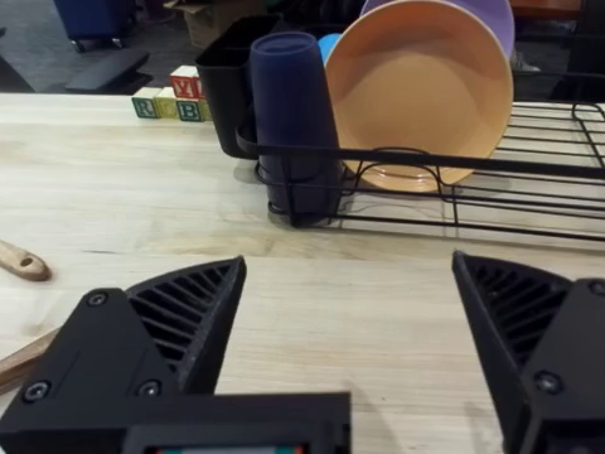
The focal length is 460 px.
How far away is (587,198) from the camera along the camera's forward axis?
0.434 meters

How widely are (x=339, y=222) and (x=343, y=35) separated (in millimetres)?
167

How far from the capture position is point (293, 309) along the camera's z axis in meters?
0.362

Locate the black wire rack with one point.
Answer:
(590, 177)

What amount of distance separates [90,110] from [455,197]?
0.506m

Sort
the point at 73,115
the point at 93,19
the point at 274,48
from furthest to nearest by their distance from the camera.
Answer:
the point at 93,19 > the point at 73,115 > the point at 274,48

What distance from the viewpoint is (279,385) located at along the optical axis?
315 mm

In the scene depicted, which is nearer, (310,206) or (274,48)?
(274,48)

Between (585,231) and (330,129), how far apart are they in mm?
250

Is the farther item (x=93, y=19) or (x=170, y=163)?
(x=93, y=19)

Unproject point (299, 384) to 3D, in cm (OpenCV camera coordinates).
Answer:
(-0.2, 10.6, 31.4)

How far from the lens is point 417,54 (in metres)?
0.408

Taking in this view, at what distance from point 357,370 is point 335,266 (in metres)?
0.100

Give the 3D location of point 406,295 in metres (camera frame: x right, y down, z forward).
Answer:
(0.083, 0.055, 0.363)

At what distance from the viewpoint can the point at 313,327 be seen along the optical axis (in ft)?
1.141

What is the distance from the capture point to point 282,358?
0.330m

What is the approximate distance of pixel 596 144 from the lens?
1.649ft

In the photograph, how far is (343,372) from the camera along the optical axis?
1.040 ft
